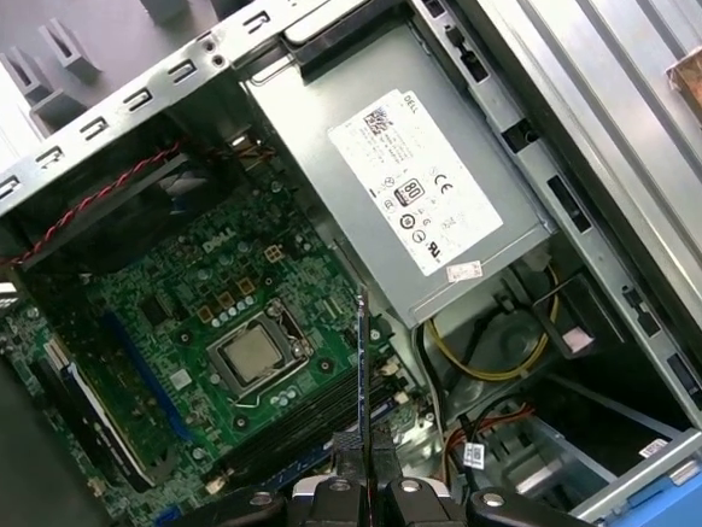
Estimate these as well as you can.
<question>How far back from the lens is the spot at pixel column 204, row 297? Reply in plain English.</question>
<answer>It's about 35.0 cm away.</answer>
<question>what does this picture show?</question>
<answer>an open desktop computer case seen from above, with a green motherboard, a bare cpu in its socket, a dell-labelled power supply, and a dark gripper reaching in from the bottom edge.</answer>
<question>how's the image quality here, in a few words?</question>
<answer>a bit soft, but clear enough</answer>
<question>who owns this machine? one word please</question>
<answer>unknown</answer>
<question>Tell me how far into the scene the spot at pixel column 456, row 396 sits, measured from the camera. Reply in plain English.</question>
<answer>Maybe 36.2 cm.</answer>
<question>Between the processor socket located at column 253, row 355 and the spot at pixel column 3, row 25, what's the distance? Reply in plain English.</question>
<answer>I get 32.2 cm.</answer>
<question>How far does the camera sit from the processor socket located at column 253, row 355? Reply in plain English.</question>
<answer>34.4 cm.</answer>
